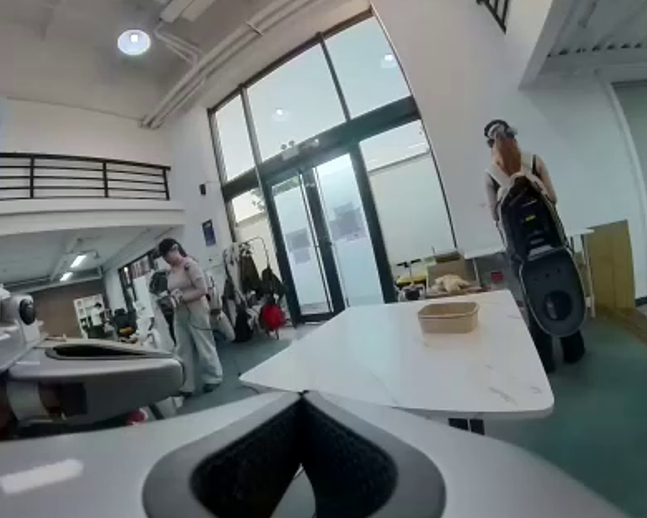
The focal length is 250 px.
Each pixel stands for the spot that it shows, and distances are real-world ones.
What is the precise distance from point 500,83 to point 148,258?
7.226m

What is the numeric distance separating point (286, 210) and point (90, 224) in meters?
3.281

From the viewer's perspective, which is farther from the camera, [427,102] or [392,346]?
[427,102]

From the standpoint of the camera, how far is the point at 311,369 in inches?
24.70

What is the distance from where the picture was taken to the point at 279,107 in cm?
388.7

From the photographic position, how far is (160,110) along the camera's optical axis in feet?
13.816

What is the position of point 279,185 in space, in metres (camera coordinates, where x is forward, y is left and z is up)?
(3.974, 0.705, 1.208)

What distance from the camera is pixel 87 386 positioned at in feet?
0.288

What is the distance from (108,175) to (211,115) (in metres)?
2.348

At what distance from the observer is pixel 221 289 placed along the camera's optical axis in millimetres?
4327

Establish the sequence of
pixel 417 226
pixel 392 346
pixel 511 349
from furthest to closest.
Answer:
pixel 417 226
pixel 392 346
pixel 511 349

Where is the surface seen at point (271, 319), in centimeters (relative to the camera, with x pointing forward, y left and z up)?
(359.2, 77.1, -89.7)

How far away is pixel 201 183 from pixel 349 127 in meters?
2.848

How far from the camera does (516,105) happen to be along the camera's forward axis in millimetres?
2258

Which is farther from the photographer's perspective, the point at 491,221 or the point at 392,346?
the point at 491,221

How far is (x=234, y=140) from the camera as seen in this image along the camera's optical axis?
4336 mm

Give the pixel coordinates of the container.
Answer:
[450,314]

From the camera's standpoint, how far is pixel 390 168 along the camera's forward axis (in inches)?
129.53
